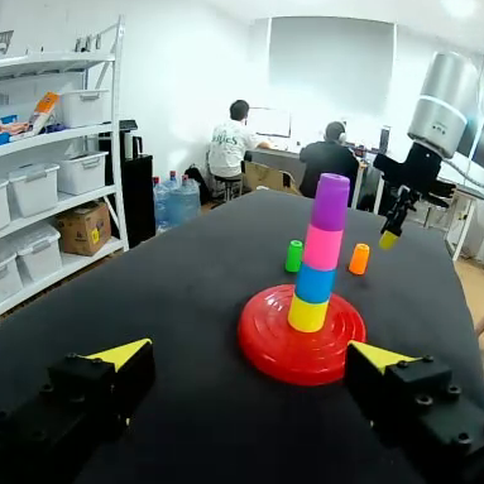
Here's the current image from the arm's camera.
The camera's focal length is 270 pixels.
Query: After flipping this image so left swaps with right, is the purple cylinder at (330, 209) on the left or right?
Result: Left.
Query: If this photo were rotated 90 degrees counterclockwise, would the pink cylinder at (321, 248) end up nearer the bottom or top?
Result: Top.
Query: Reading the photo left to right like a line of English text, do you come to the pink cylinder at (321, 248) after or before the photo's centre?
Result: After.
